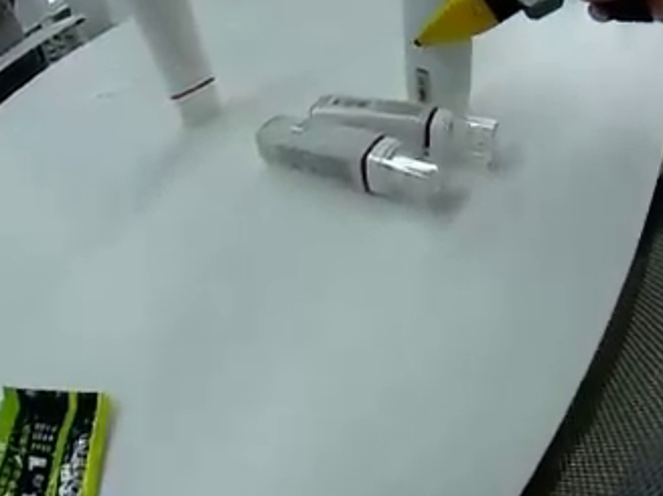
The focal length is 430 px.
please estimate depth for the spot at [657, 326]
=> 0.161 m or so.
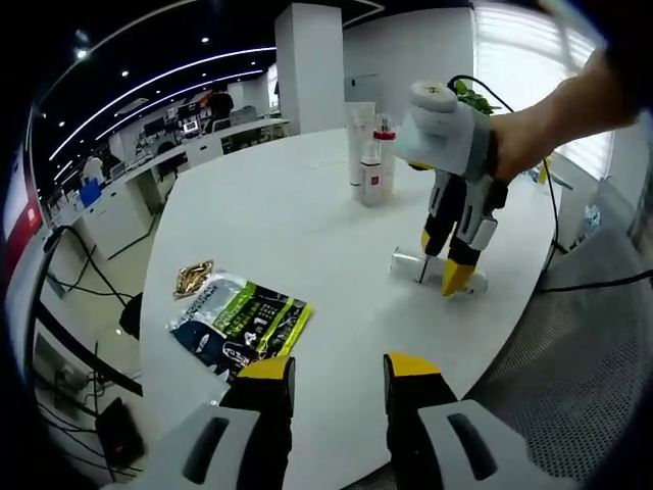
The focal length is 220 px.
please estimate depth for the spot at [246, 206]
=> 0.410 m or so.
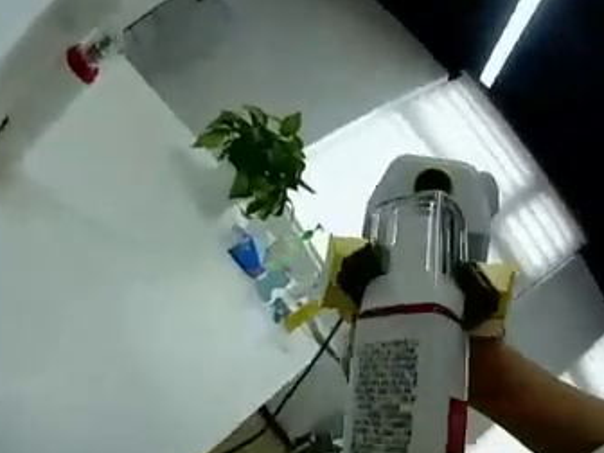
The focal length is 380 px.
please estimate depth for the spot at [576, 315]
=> 2.235 m or so.
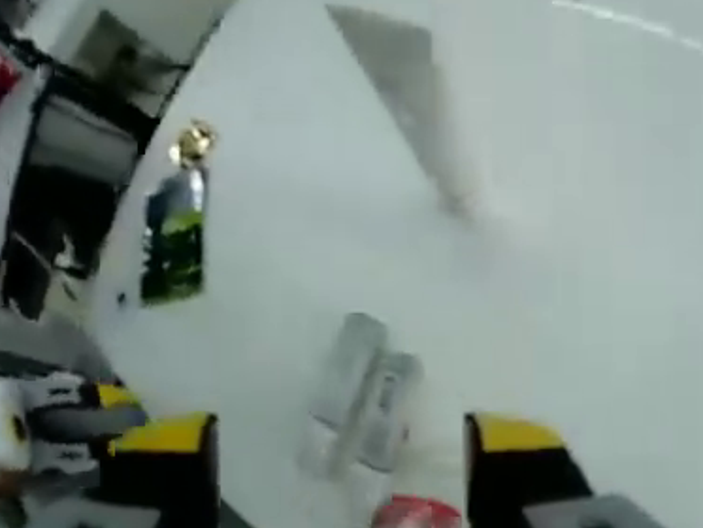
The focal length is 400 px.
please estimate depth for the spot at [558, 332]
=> 0.243 m or so.
